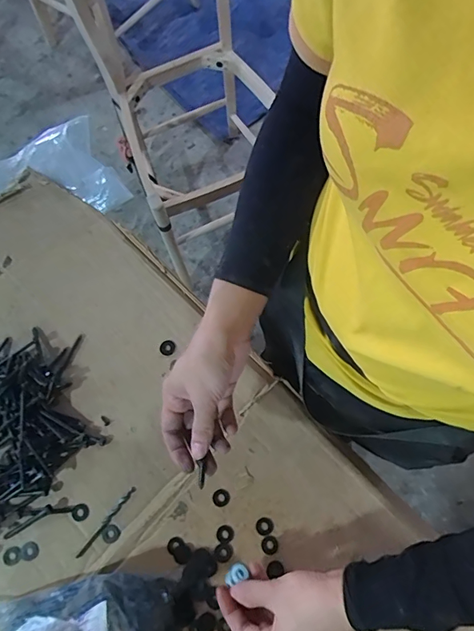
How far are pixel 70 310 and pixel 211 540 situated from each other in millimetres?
338

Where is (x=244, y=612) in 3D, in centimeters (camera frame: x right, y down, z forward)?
(0.7, 28.2, 41.5)

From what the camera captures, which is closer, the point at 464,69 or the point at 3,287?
the point at 464,69

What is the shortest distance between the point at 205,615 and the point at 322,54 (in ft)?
1.75

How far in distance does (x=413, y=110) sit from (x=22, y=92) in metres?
2.26

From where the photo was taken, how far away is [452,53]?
0.17 meters

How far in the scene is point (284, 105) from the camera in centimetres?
38.2

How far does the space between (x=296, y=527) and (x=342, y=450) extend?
0.10 m

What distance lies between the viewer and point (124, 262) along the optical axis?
1.964 ft

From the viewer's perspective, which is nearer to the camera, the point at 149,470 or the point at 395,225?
the point at 395,225

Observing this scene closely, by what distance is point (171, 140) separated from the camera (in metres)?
1.65

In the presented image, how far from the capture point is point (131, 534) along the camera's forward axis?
1.627 ft

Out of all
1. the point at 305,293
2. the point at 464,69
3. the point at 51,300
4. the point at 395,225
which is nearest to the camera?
the point at 464,69

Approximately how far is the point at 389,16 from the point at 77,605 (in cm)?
52.6

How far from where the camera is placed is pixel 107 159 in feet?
5.58

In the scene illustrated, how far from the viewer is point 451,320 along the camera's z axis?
0.21 metres

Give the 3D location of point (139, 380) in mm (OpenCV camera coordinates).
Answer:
(-124, 82, 553)

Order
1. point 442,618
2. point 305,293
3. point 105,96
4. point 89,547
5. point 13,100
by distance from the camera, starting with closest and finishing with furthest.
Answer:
point 442,618
point 305,293
point 89,547
point 105,96
point 13,100

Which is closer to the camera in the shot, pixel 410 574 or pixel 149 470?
pixel 410 574

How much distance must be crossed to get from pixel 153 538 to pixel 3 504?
18.3 centimetres

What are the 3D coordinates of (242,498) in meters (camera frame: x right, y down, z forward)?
(0.007, 0.210, 0.501)

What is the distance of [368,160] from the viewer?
202 millimetres

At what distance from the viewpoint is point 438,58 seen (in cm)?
17.1
